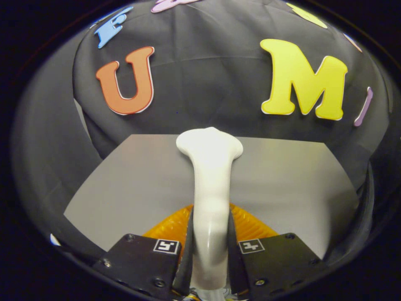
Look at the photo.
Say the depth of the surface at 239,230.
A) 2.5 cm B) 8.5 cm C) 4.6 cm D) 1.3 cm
B)
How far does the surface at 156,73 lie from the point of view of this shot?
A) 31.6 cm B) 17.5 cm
A)
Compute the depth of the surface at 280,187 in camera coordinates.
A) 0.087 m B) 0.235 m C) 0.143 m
C)
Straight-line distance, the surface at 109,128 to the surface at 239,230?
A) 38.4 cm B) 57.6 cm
B)
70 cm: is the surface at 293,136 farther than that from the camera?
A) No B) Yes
A)
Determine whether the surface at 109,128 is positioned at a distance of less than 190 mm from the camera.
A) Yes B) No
B)
